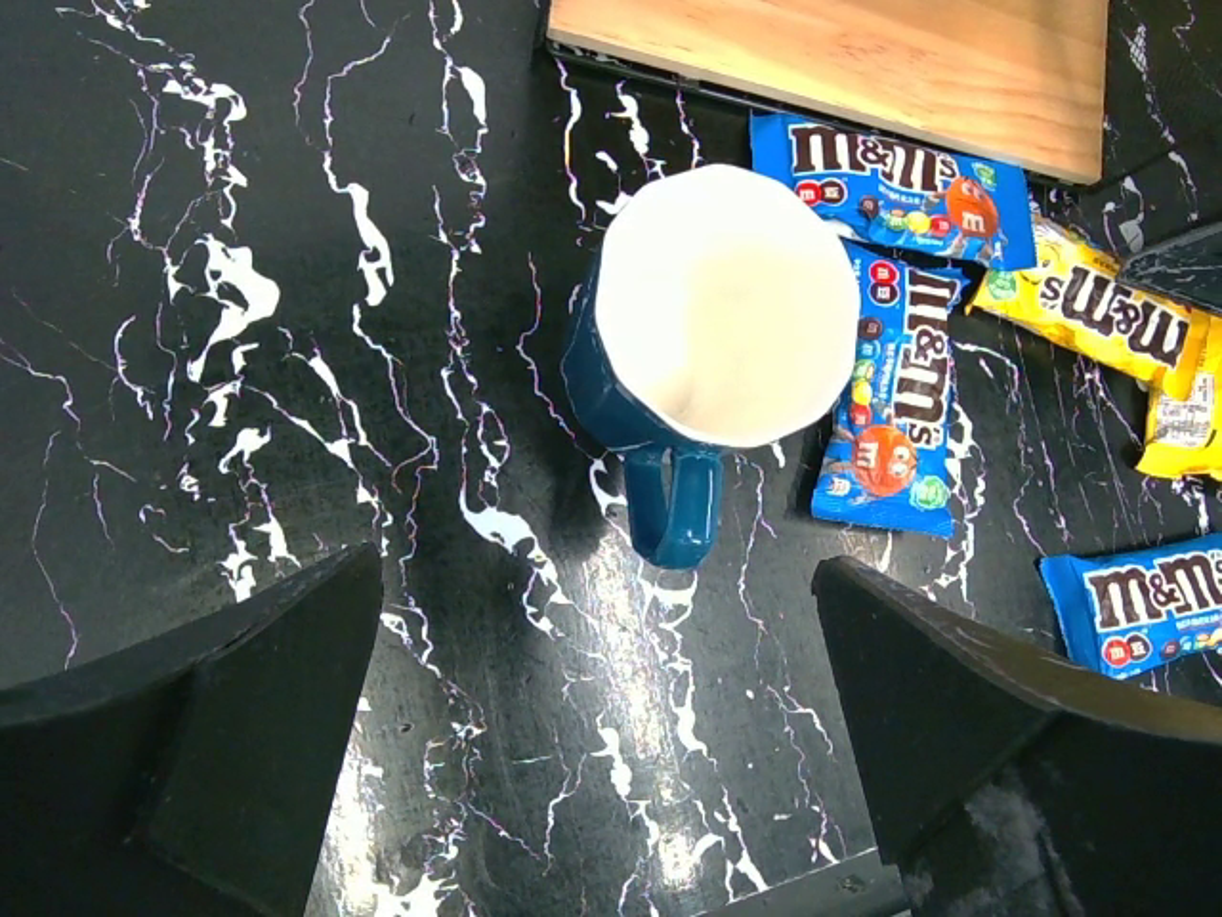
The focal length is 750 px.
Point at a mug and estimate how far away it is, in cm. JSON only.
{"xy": [711, 342], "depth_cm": 22.3}
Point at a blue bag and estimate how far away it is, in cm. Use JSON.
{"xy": [905, 195], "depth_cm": 33.9}
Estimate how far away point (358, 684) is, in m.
0.135
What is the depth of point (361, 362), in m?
0.300
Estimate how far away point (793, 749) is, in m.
0.323
